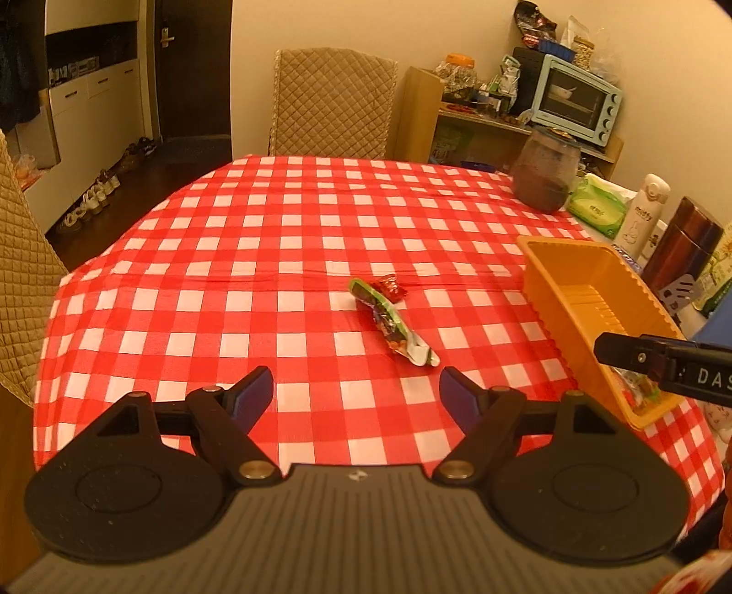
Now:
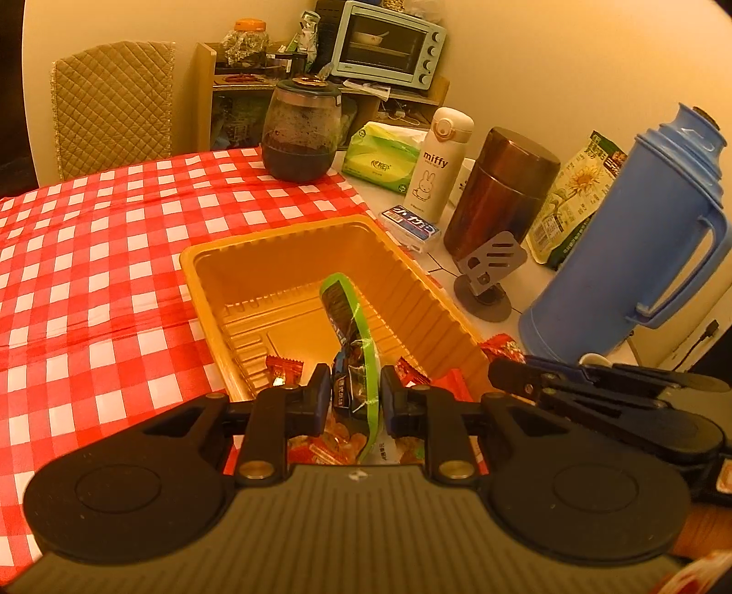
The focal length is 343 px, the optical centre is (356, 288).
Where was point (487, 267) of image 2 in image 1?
[676, 297]
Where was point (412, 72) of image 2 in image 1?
[594, 128]
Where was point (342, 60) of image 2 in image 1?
[541, 108]
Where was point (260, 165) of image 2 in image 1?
[507, 189]
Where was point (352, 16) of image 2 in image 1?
[551, 70]
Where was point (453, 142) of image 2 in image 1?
[657, 202]
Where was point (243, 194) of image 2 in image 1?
[507, 210]
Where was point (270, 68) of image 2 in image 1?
[481, 104]
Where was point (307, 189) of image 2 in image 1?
[549, 218]
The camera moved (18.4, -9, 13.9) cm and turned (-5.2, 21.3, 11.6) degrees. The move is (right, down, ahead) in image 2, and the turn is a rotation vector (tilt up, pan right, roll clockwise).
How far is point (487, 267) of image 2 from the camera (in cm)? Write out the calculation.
Match in image 1: (676, 297)
Lens distortion: too large to triangulate
Depth ≈ 39.5 cm
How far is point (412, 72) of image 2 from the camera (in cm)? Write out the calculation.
Match in image 1: (594, 128)
Lens distortion: too large to triangulate
Depth ≈ 113.0 cm
